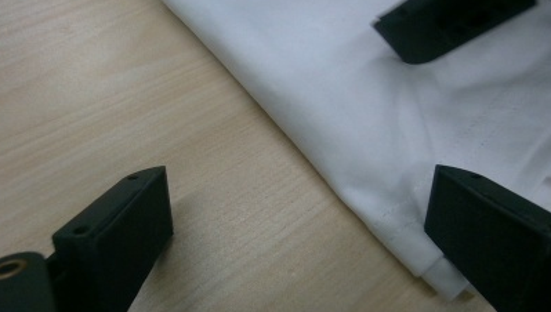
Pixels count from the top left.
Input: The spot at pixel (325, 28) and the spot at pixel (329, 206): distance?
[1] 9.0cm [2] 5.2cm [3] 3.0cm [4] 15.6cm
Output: 1
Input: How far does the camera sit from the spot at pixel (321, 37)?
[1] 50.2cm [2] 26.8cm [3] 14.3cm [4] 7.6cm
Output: 3
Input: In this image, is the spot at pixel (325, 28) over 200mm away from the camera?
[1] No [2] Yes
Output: 1
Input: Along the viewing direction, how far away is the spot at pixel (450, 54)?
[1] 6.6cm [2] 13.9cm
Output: 2
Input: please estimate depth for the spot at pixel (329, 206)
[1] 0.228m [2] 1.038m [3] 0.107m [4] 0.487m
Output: 3
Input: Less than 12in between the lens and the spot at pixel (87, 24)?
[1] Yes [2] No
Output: 1
